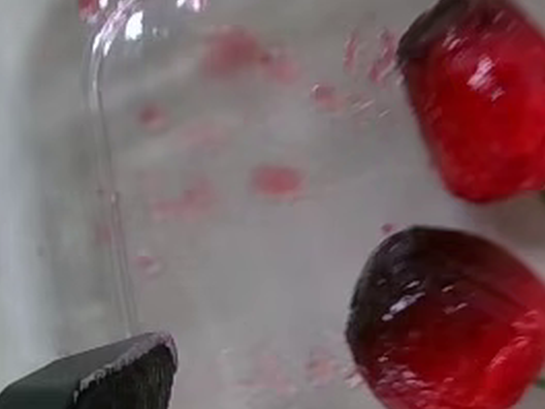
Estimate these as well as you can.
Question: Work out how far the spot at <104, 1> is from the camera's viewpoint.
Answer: ~136 millimetres.

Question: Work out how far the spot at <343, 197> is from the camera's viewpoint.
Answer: ~130 millimetres.

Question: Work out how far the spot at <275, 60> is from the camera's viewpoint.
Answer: ~132 millimetres.

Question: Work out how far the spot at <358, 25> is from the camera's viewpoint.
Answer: ~130 millimetres.

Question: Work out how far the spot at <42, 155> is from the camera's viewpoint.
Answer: ~137 millimetres.

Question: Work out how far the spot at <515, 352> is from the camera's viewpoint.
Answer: ~113 millimetres.

